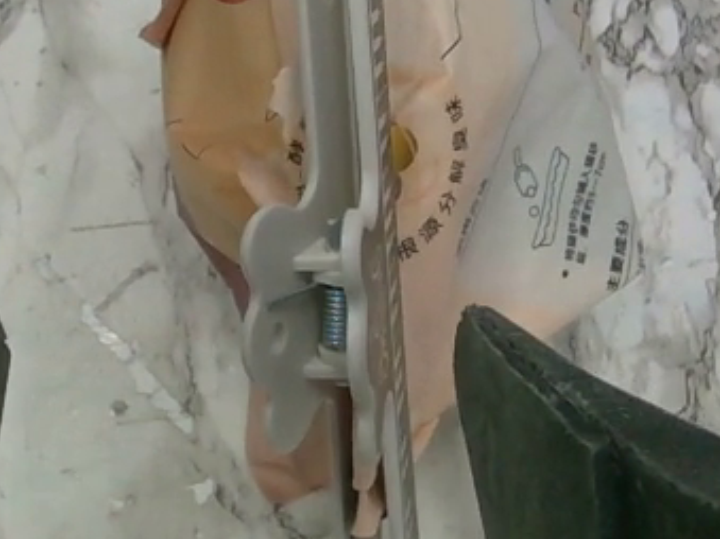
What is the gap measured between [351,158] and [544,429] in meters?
0.06

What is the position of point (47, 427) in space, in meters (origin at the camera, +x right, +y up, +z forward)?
(-0.104, -0.052, 0.300)

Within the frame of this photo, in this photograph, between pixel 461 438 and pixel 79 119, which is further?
pixel 79 119

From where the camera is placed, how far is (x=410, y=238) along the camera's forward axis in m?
0.19

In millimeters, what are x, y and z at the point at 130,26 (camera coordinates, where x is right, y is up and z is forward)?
(-89, 94, 346)

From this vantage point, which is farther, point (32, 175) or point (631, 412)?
point (32, 175)

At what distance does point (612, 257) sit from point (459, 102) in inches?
2.81

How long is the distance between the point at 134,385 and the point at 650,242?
17.8 cm

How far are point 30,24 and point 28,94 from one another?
3.1cm

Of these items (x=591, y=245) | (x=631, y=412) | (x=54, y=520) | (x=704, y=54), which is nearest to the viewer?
(x=631, y=412)

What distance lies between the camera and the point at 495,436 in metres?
0.13

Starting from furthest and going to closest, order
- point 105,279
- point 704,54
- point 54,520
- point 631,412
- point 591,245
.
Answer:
point 704,54 > point 105,279 > point 54,520 > point 591,245 > point 631,412

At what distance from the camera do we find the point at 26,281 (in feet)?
1.03

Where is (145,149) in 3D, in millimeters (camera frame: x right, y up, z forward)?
(-79, 44, 330)

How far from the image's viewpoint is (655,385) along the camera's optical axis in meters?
0.30

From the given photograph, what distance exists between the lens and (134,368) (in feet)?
1.00

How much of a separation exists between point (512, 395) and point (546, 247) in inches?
4.30

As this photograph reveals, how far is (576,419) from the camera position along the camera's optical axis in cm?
9.9

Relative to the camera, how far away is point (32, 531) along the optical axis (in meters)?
0.29

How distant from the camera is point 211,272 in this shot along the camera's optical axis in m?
0.32

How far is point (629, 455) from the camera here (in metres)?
0.09

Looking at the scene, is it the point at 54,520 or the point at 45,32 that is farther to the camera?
the point at 45,32
